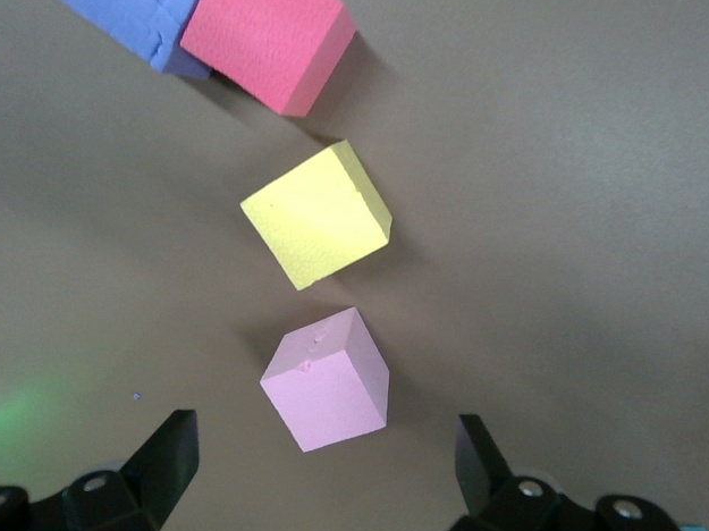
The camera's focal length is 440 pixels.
Question: Distance from the yellow block at pixel <315, 215> to the pink block at pixel <327, 380>?
[1] 47 millimeters
[2] 102 millimeters
Answer: 2

Question: depth check: the point at <642, 521> vs the yellow block at pixel <315, 215>, which is farther
[1] the yellow block at pixel <315, 215>
[2] the point at <642, 521>
Answer: 1

Question: camera to the pink block at pixel <327, 380> distance pls
[1] 575 millimeters
[2] 123 millimeters
[3] 57 millimeters
[4] 266 millimeters
Answer: 4

Question: is the point at <20, 170> further away than 210 millimeters from cam
[1] Yes
[2] No
Answer: 1

Question: Roughly how much farther back than the point at <689, 260> is the point at <131, 453>?
[1] 145 millimeters
[2] 50 millimeters
[3] 71 millimeters
[4] 102 millimeters
Answer: 4

